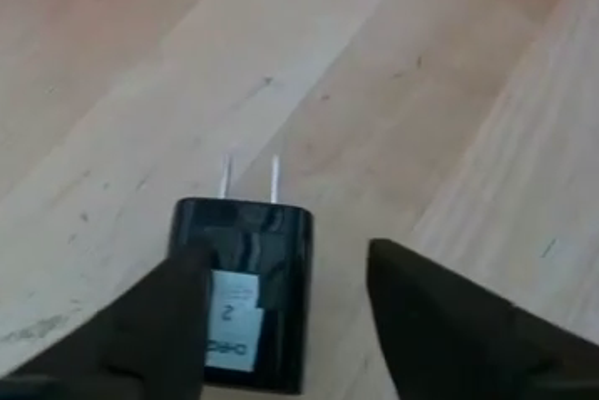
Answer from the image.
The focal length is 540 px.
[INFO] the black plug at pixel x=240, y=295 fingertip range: 13 millimetres
